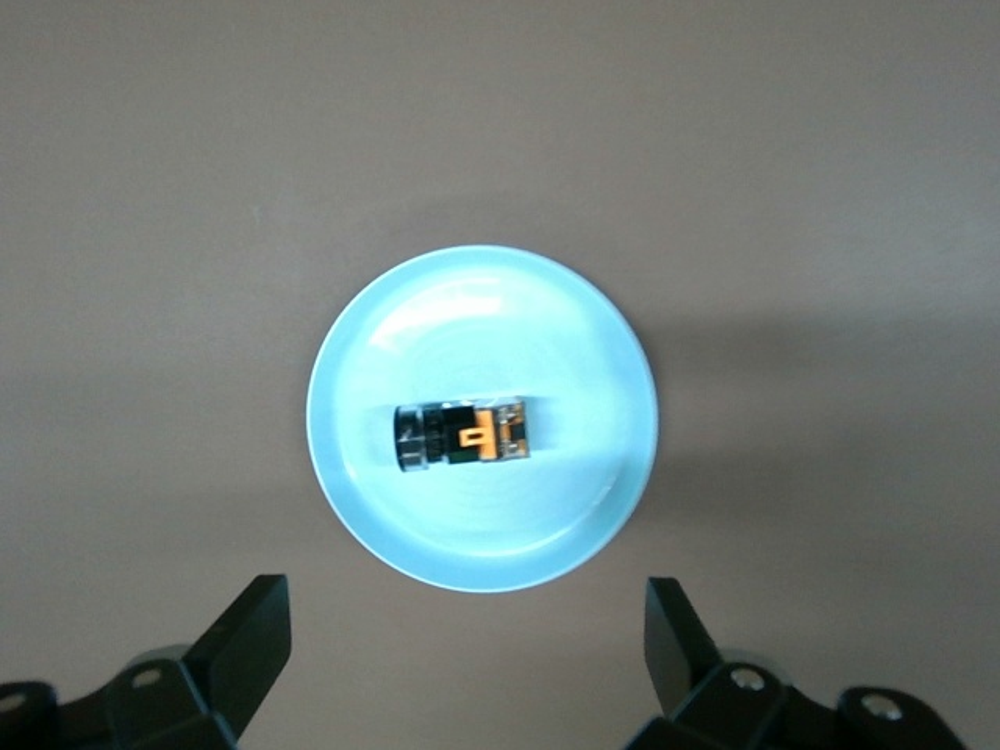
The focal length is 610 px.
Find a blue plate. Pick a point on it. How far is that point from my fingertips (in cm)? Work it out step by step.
Where the fingertips would meet: pixel (467, 610), depth ≈ 16.4 cm
Blue plate: pixel (480, 321), depth ≈ 32.5 cm
Forward = object depth - fingertip depth = 32.5 - 16.4 = 16.1 cm
Right of the fingertips ≈ -0.3 cm
Down from the fingertips ≈ -9.5 cm
Straight-line distance = sqrt(forward^2 + right^2 + down^2) = sqrt(16.1^2 + (-0.3)^2 + (-9.5)^2) = 18.7 cm
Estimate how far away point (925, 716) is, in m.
0.095
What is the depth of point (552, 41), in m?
0.314
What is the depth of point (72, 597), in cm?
36.9
